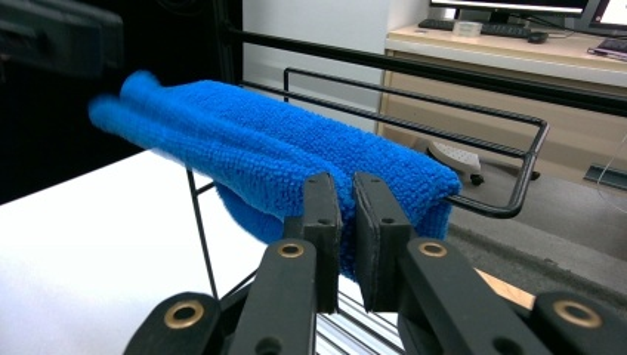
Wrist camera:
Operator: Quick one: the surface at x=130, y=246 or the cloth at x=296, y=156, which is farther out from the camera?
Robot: The farther one is the surface at x=130, y=246.
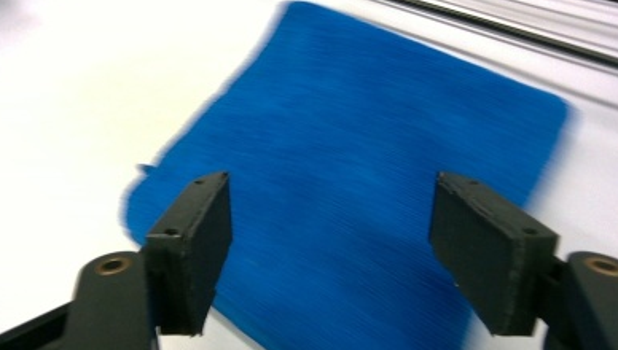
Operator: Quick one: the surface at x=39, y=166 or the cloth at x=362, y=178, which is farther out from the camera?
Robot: The farther one is the surface at x=39, y=166.
